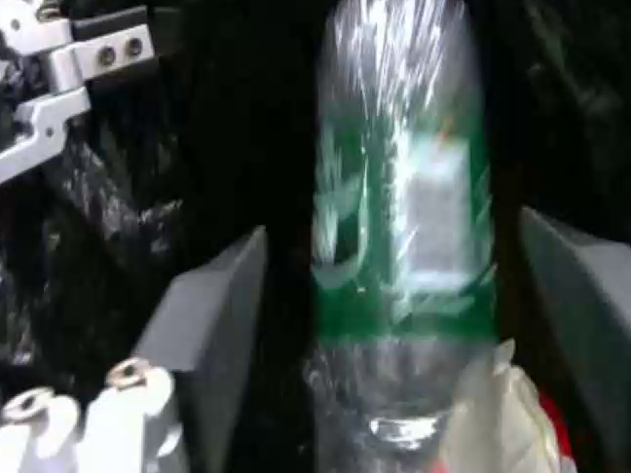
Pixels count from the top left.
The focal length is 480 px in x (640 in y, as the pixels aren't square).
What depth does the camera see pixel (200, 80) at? Roughly 218 mm from the viewpoint.
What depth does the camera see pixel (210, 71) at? Roughly 217 mm from the viewpoint.
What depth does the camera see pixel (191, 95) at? Roughly 219 mm from the viewpoint.
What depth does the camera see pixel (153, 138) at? Roughly 213 mm from the viewpoint.
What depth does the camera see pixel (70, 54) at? Roughly 175 mm from the viewpoint.
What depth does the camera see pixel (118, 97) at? Roughly 202 mm from the viewpoint.
